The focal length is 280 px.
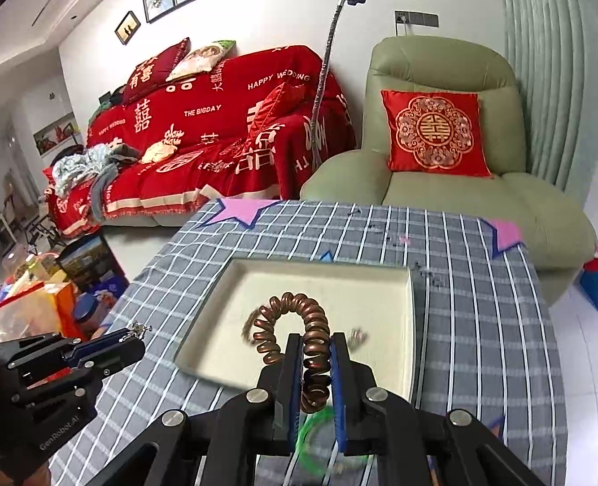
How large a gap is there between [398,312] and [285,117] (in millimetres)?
942

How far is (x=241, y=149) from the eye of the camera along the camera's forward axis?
1263 millimetres

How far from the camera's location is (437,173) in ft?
2.915

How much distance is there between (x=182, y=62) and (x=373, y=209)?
1.786m

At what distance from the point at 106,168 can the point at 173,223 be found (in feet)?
2.519

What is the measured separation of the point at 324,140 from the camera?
116.4cm

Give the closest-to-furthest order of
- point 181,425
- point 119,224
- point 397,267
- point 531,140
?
point 181,425, point 397,267, point 531,140, point 119,224

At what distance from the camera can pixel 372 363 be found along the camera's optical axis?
0.298m

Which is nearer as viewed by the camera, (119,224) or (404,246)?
(404,246)

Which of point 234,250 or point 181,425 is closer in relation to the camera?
point 181,425

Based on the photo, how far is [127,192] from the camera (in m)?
1.397

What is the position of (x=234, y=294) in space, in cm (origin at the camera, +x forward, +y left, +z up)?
(42.5, 10.3, -8.0)

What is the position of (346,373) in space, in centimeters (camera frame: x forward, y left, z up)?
(8.1, -1.5, -4.2)

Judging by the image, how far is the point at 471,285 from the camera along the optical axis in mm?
365

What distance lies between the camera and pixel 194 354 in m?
0.336

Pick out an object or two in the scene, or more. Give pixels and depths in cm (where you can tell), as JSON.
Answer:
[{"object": "brown coiled hair tie", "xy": [308, 321]}, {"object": "tray", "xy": [404, 321], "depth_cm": 33.5}]

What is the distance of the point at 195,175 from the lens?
1.180 meters

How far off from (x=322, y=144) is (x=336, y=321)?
3.073 ft
